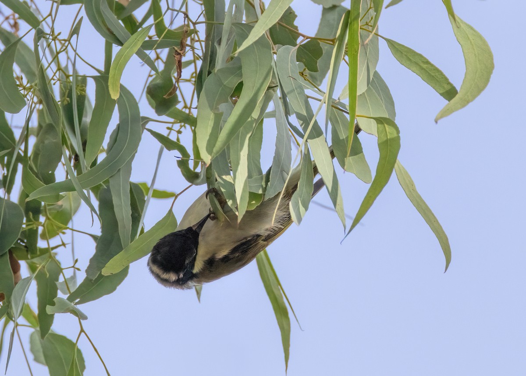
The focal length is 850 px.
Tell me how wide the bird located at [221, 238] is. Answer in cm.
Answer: Measured across, the bird located at [221, 238] comes to 4.7 cm.
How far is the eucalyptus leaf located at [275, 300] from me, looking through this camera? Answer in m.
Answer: The distance between the lens and the eucalyptus leaf located at [275, 300] is 0.493 m.
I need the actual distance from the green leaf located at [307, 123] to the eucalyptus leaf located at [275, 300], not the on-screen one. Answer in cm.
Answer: The distance from the green leaf located at [307, 123] to the eucalyptus leaf located at [275, 300] is 14.2 cm.
